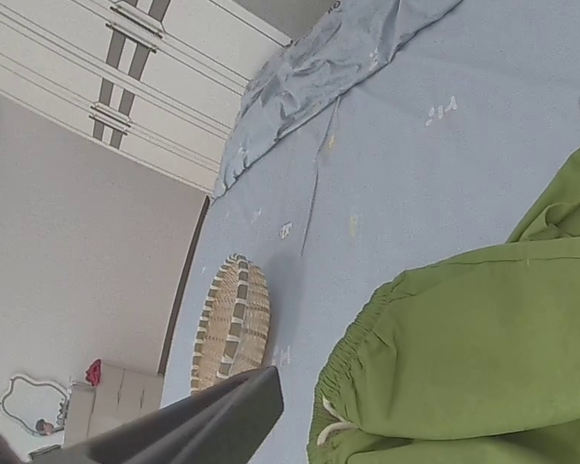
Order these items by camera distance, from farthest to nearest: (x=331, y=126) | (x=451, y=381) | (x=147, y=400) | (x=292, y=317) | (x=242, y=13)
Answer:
1. (x=147, y=400)
2. (x=242, y=13)
3. (x=331, y=126)
4. (x=292, y=317)
5. (x=451, y=381)

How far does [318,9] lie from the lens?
1468mm

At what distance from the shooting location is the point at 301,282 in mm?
635

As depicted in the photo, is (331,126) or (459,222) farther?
(331,126)

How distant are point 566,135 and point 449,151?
0.501 feet

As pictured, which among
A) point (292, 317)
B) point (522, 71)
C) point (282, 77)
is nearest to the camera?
point (522, 71)

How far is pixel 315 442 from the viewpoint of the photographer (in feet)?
1.193

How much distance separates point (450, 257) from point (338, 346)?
14.6 cm

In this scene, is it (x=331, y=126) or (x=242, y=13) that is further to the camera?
(x=242, y=13)

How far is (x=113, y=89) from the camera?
75.85 inches

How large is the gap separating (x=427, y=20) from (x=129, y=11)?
134.4cm

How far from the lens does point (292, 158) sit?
896mm

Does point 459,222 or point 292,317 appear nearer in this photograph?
point 459,222

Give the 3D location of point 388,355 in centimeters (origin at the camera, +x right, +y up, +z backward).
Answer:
(8.4, -11.4, -34.4)

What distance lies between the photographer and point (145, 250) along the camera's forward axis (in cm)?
312.1

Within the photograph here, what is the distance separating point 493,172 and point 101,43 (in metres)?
1.848

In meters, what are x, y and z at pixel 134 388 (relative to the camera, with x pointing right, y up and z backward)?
(-1.275, -1.203, -3.117)

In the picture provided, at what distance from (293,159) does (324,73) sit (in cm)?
20.0

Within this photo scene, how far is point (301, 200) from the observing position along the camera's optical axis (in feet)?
2.472

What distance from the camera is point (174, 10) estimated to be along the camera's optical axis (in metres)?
1.381

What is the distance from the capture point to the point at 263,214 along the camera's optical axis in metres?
0.928

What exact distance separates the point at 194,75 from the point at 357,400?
1.652m

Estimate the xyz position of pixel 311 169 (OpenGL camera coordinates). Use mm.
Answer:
(39, 120, -766)
